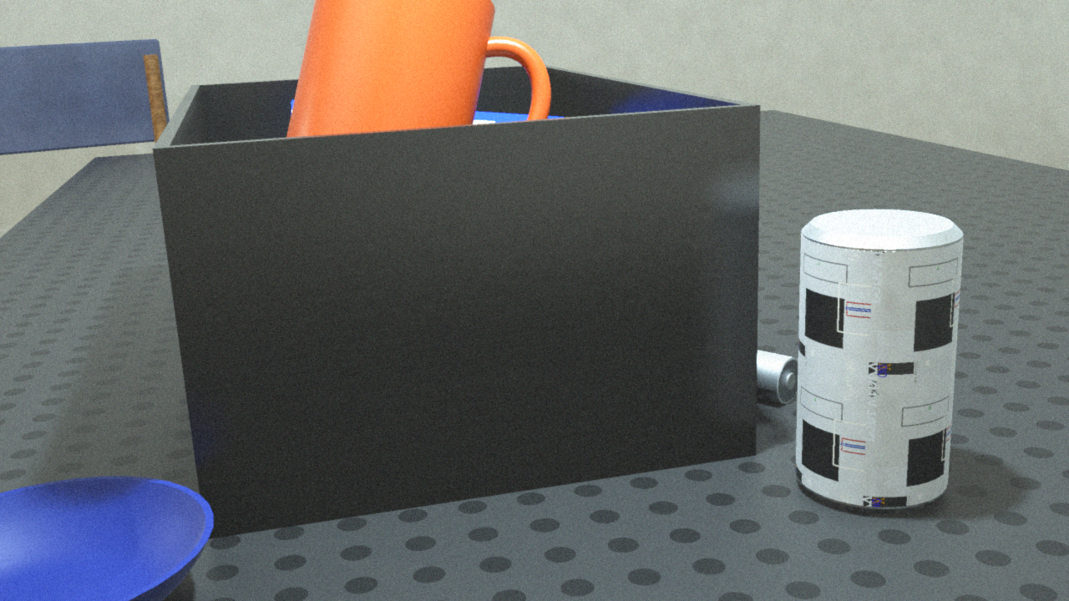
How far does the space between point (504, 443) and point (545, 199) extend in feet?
0.373

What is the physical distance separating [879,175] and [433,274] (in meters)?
0.942

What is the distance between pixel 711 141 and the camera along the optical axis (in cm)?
48.9

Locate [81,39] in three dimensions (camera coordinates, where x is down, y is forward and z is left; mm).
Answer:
(-751, 3152, 1304)

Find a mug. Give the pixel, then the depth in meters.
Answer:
[402, 66], 0.508 meters

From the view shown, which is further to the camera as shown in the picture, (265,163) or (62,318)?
(62,318)

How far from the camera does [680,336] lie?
51.0 cm

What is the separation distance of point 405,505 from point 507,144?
168mm

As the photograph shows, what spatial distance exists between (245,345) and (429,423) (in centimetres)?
8.8

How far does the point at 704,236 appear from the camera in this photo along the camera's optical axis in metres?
0.500

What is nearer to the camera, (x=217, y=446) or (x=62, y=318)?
(x=217, y=446)

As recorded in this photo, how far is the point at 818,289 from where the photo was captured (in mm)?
461

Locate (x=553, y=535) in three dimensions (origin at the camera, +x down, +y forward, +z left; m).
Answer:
(0.100, 0.466, -0.008)

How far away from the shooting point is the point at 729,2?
4015 millimetres

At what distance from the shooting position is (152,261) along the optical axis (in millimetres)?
1011

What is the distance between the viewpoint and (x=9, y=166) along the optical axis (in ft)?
10.332

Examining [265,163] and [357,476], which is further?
[357,476]

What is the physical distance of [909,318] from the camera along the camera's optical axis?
0.445m
